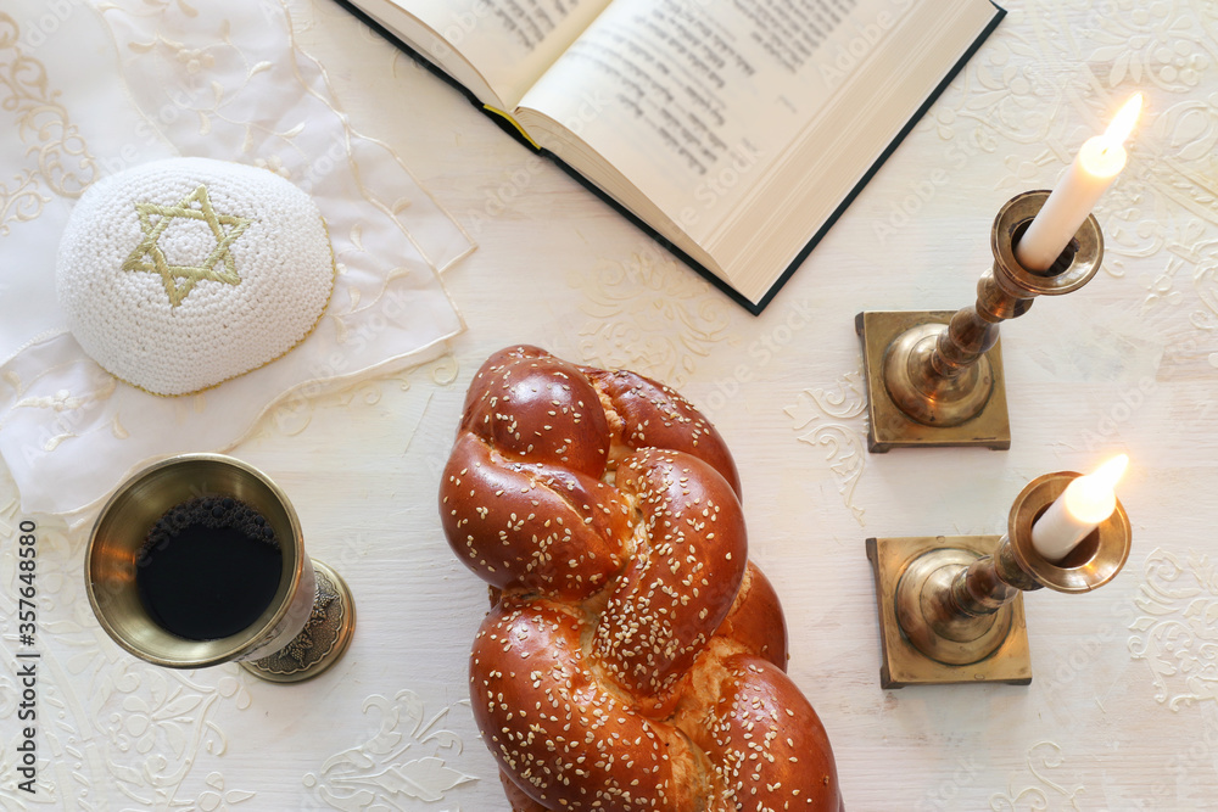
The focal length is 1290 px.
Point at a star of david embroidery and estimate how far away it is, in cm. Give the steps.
Pixel: (186, 273)
Endpoints: (127, 257), (249, 227)
Span in the image = √((249 - 127)² + (257 - 227)²) = 126 px
Physical span ≈ 6.9 cm
Distance from the camera = focal length × physical span / span in the image = 1290 × 6.9 / 126 = 70.6 cm
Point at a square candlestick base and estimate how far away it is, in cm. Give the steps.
Pixel: (901, 424)
Endpoints: (855, 328), (1005, 449)
Span in the image = √((1005 - 855)² + (449 - 328)²) = 193 px
Physical span ≈ 11.1 cm
Distance from the camera = focal length × physical span / span in the image = 1290 × 11.1 / 193 = 74.2 cm
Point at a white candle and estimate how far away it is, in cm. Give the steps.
Pixel: (1078, 192)
Endpoints: (1026, 267), (1141, 98)
Span in the image = √((1141 - 1026)² + (267 - 98)²) = 204 px
Physical span ≈ 9.3 cm
Distance from the camera = focal length × physical span / span in the image = 1290 × 9.3 / 204 = 58.8 cm
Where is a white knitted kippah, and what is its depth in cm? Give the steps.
Pixel: (193, 273)
Endpoints: (56, 290), (329, 253)
Span in the image = √((329 - 56)² + (290 - 253)²) = 275 px
Physical span ≈ 15.2 cm
Distance from the camera = focal length × physical span / span in the image = 1290 × 15.2 / 275 = 71.3 cm
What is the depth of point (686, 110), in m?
0.74
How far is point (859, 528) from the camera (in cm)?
73.9
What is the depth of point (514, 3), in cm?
74.0
